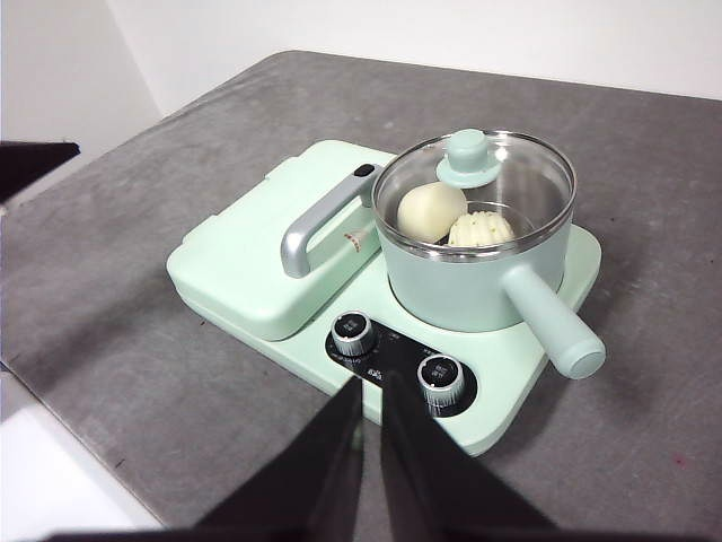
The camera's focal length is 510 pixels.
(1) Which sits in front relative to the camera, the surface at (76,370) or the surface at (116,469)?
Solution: The surface at (116,469).
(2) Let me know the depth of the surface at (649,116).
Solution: Roughly 68.0 cm.
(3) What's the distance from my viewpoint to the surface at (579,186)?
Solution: Roughly 60.4 cm.
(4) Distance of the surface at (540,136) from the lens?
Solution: Roughly 69.4 cm.
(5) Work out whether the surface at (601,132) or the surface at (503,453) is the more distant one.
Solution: The surface at (601,132).
